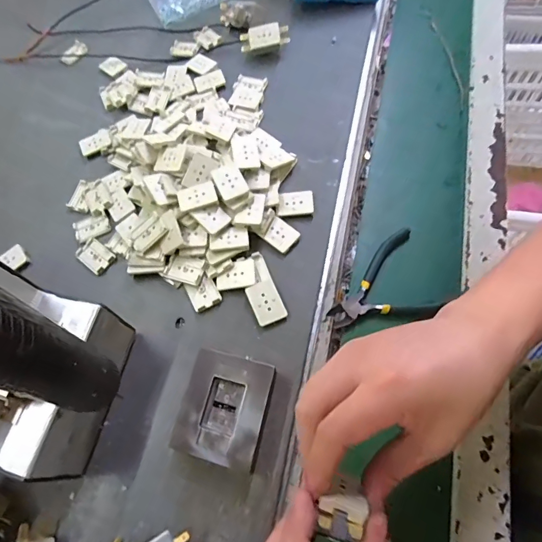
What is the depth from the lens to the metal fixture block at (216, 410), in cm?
32.4
